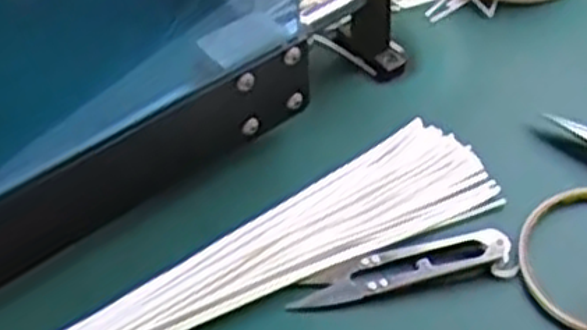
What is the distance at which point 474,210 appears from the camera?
0.45 m

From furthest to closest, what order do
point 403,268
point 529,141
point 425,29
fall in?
point 425,29 → point 529,141 → point 403,268

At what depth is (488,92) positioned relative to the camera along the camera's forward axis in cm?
50.5

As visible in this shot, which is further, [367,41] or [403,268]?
[367,41]

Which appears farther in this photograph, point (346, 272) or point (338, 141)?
point (338, 141)

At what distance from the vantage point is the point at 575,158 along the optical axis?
0.47m

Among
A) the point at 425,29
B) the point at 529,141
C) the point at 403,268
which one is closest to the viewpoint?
the point at 403,268

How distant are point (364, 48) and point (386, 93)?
28mm

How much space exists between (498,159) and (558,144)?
0.113ft

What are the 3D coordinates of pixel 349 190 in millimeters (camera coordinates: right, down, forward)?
(27, 12, 455)

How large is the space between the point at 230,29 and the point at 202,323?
135mm

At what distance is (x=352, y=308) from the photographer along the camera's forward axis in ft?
1.38

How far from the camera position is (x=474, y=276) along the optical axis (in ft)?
1.40

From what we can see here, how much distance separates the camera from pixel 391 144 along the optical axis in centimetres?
47.1

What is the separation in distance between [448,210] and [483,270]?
0.127ft

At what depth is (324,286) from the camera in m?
0.43

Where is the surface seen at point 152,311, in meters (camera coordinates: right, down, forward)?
(-0.060, 0.064, 0.424)

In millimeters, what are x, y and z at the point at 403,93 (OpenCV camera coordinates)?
(59, -38, 508)

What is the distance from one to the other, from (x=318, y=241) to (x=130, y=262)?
11.0 centimetres

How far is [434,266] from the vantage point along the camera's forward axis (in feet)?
1.40

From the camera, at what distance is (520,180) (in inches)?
18.20

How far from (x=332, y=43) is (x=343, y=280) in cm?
15.6

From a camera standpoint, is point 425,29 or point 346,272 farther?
point 425,29
